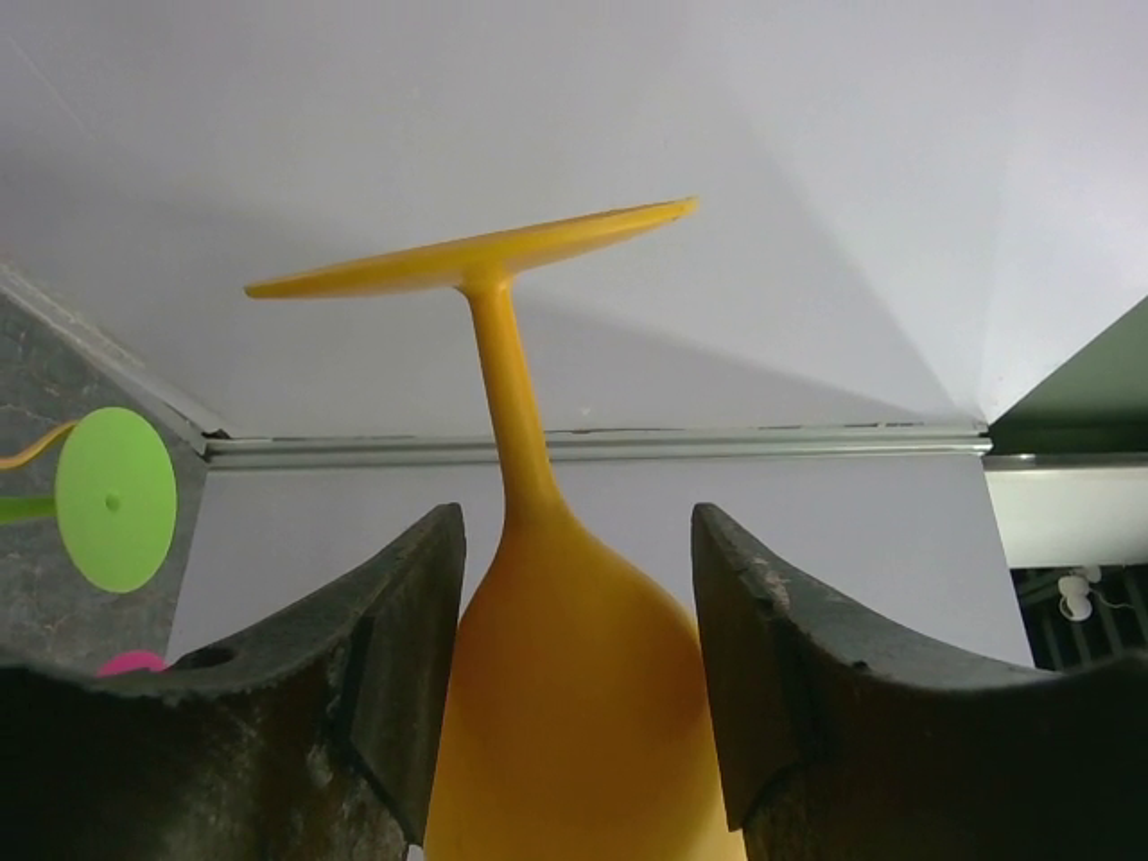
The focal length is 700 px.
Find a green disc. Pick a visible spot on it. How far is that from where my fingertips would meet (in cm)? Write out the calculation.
Where the fingertips would meet: at (573, 520), depth: about 14.9 cm
Green disc: at (117, 503), depth: about 27.9 cm
Ahead = object depth - fingertip depth = 27.9 - 14.9 = 13.0 cm
Right of the fingertips: about -18.6 cm
Down from the fingertips: about 1.0 cm
Straight-line distance = sqrt(ahead^2 + right^2 + down^2) = sqrt(13.0^2 + (-18.6)^2 + 1.0^2) = 22.7 cm
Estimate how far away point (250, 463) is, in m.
0.849
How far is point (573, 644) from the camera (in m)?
0.123
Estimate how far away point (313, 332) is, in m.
0.617
